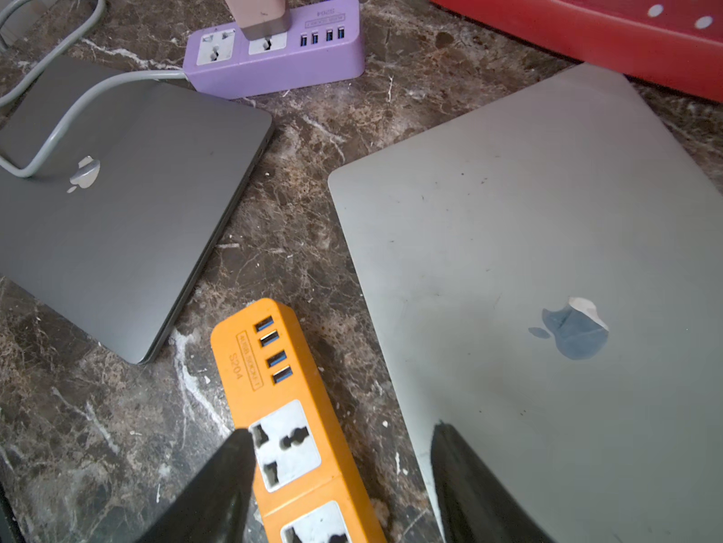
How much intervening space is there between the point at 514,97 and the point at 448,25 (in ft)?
0.327

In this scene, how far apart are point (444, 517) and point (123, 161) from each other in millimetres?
334

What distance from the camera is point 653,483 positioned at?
6.14 inches

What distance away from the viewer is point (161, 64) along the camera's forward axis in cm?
30.8

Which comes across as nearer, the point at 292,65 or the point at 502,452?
the point at 502,452

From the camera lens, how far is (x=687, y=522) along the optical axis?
151mm

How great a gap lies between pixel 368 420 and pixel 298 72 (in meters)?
0.264

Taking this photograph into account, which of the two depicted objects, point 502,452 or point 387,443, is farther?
point 387,443

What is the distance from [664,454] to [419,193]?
0.180m

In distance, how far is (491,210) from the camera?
0.203 metres

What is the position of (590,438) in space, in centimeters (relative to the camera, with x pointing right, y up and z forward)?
(11.6, -8.0, 16.4)

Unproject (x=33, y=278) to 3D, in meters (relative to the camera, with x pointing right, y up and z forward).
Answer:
(-0.280, -0.006, 0.240)

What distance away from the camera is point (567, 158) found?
0.206 m

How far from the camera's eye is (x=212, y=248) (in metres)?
0.234

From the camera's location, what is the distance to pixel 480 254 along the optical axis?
196 mm

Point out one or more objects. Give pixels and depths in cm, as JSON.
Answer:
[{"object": "silver laptop", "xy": [568, 282], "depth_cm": 18.5}, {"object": "orange power strip", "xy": [285, 414], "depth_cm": 16.9}]

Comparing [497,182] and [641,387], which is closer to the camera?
[641,387]

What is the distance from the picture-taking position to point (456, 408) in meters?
0.175
